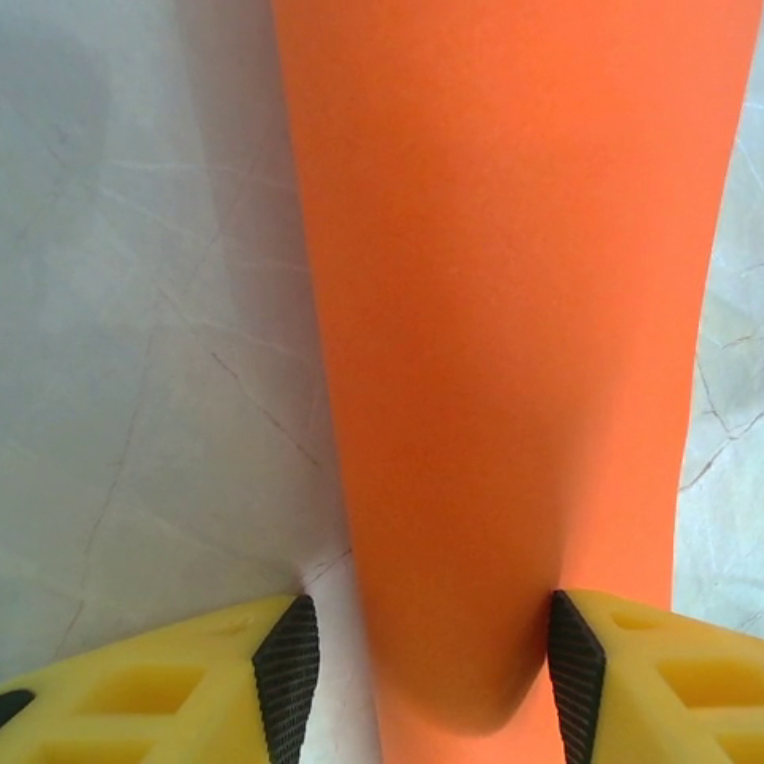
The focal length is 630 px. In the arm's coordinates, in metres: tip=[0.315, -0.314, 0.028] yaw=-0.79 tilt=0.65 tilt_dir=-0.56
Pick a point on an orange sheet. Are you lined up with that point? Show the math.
Orange sheet: at (511, 163)
Where the gripper would land if lowered straight down: (427, 620)
Gap right in the picture ≈ 0.009 m
Gap up in the picture ≈ 0.064 m
Picture right, in the arm's axes = (cos(yaw), sin(yaw)) = (cos(-0.79), sin(-0.79)) = (0.704, -0.710)
Picture up, in the arm's axes = (-sin(yaw), cos(yaw)) = (0.710, 0.704)
Move = gap right × picture right + gap up × picture up = 0.009 × (0.704, -0.710) + 0.064 × (0.710, 0.704) = (0.052, 0.039) m
Goal = tip + move = (0.315, -0.314) + (0.052, 0.039) = (0.367, -0.275) m
Length of the move = √(0.052² + 0.039²) = 0.065 m
Lined up (within 0.02 m)? 0.065 ≥ 0.02, so no
